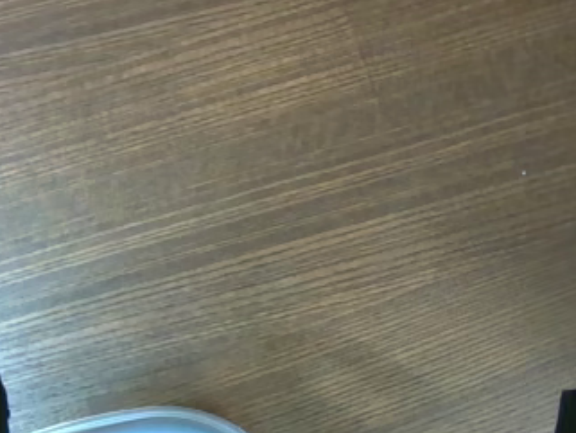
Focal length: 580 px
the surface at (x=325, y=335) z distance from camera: 10.4 inches
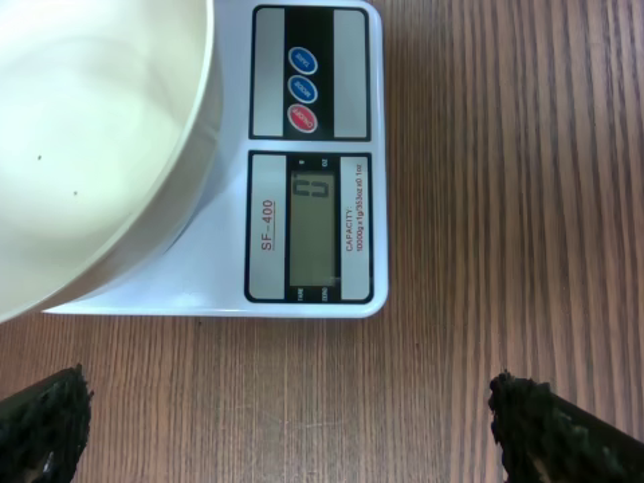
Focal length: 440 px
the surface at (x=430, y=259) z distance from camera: 8.1 inches
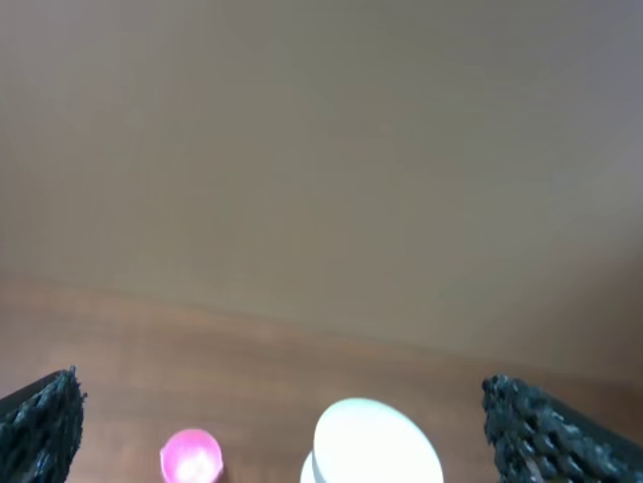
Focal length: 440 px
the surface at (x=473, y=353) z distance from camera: 37.4 inches
